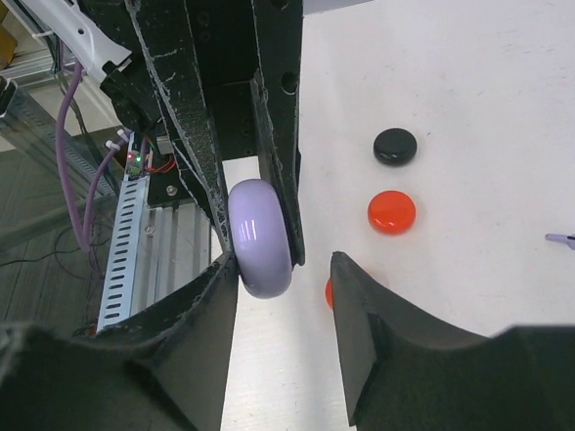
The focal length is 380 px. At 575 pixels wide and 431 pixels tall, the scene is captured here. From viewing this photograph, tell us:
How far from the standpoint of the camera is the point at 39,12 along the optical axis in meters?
0.361

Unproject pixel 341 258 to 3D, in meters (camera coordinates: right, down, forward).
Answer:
(0.019, 0.015, 0.134)

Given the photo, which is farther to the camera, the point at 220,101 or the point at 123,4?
the point at 123,4

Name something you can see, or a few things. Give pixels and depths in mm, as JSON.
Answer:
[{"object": "table", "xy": [483, 94], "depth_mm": 466}]

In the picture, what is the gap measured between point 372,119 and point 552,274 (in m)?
0.259

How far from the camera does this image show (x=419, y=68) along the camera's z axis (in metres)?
0.507

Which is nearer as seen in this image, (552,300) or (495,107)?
(552,300)

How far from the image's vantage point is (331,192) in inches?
17.31

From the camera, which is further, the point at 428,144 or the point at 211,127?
the point at 428,144

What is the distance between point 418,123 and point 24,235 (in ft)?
2.557

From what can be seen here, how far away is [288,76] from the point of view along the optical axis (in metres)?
0.163

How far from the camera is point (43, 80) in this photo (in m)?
0.691

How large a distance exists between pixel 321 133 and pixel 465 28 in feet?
0.866

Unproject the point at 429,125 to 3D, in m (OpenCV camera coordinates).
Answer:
(0.173, -0.109, 0.459)

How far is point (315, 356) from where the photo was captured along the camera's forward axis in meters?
0.355

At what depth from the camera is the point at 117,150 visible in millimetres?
538

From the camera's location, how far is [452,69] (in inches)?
19.50

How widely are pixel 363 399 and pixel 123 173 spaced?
540 millimetres
